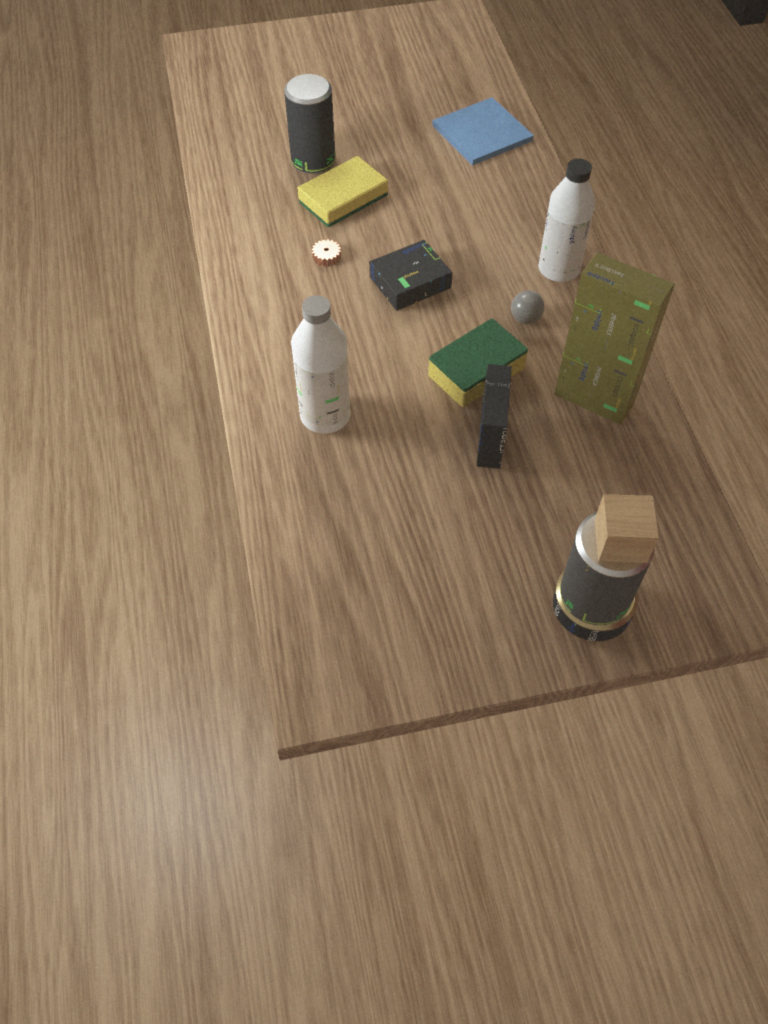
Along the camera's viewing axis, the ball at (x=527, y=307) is 1.23 metres out.
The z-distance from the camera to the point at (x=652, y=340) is 1.07 metres.
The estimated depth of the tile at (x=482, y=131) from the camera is 1.46 metres.
